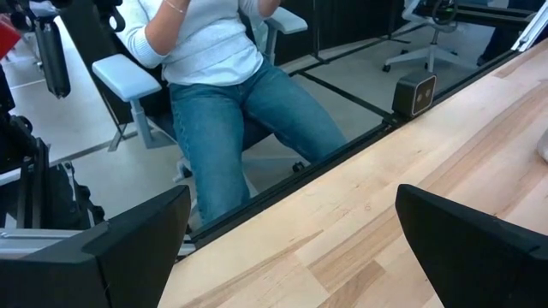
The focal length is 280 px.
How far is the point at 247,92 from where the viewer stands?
676 millimetres

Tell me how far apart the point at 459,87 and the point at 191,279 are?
445 mm

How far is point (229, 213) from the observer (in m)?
0.28

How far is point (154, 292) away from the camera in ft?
0.27

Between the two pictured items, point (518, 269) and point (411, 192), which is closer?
point (518, 269)

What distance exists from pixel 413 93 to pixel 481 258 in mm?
306

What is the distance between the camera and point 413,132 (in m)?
0.34

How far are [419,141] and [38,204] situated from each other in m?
0.43

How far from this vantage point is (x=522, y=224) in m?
0.23

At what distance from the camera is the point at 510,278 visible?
6.2 centimetres

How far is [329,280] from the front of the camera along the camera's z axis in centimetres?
21.3

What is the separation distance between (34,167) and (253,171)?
83.5 cm

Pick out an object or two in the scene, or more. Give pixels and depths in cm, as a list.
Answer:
- person (222, 85): 64.5 cm

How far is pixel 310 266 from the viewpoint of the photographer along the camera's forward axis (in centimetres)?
22.4

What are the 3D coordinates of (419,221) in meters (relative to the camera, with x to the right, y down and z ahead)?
(0.048, 0.022, 0.092)

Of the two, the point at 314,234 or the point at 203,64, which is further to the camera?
the point at 203,64

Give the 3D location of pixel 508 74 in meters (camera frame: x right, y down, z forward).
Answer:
(0.370, -0.127, 0.435)

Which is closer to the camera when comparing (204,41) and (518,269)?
(518,269)
